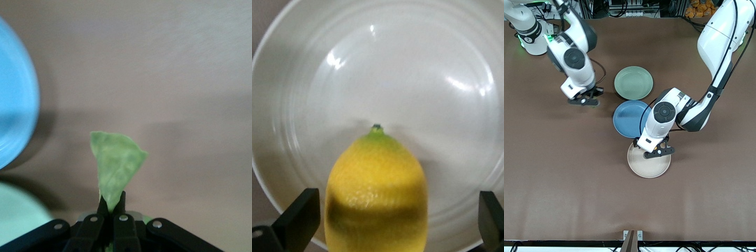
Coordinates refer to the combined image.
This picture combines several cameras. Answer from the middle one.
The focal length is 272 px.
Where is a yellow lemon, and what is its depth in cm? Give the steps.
Pixel: (376, 199)
Endpoints: (325, 196), (427, 196)
Apparent span = 427 - 325 = 102 px
Physical span ≈ 5.7 cm
Depth = focal length * physical span / apparent span = 272 * 5.7 / 102 = 15.2 cm
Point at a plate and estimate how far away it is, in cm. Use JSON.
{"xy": [422, 56], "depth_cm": 18.9}
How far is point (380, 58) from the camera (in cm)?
18.6
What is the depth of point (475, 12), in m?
0.184
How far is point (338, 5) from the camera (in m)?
0.174
